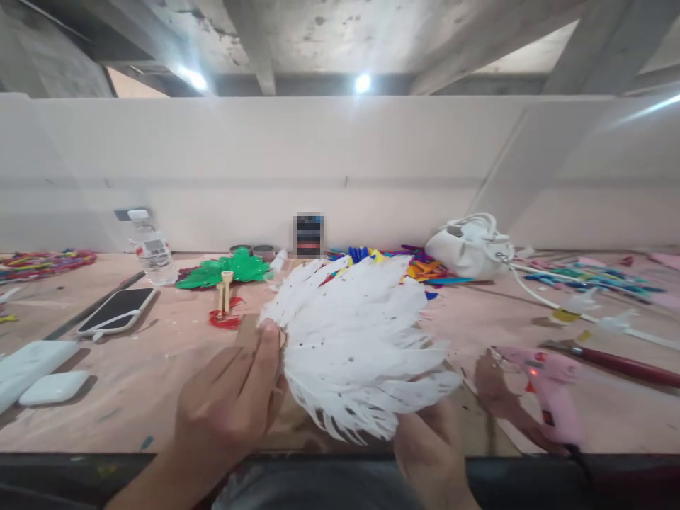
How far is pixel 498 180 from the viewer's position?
2.255 feet

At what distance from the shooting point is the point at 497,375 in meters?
0.359

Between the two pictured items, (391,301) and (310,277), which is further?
(310,277)

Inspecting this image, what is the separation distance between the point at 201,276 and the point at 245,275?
0.109m

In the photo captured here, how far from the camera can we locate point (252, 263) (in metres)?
0.562

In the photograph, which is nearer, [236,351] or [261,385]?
[261,385]

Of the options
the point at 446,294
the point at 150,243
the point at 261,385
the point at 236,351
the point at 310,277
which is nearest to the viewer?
the point at 261,385

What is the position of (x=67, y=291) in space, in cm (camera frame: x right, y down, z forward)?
(-62.3, 11.2, 40.9)

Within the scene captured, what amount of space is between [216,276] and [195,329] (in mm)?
183

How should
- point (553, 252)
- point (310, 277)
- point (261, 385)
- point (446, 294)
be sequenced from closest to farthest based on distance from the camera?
1. point (261, 385)
2. point (310, 277)
3. point (446, 294)
4. point (553, 252)

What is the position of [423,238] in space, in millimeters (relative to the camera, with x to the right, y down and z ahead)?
(267, -72, 827)

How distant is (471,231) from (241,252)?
0.626 m

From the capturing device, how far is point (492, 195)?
713 millimetres

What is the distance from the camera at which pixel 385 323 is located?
161mm

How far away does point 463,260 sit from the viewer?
61.8 cm

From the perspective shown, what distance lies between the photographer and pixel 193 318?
380mm

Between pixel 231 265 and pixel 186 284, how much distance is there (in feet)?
0.388

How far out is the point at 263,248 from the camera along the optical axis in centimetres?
64.1

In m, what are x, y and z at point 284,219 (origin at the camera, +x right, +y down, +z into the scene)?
(-0.204, -0.172, 0.799)

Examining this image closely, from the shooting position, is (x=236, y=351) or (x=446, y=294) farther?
(x=446, y=294)

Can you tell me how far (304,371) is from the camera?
0.168m

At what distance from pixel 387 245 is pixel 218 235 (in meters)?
0.557

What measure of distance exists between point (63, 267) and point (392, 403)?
834 millimetres
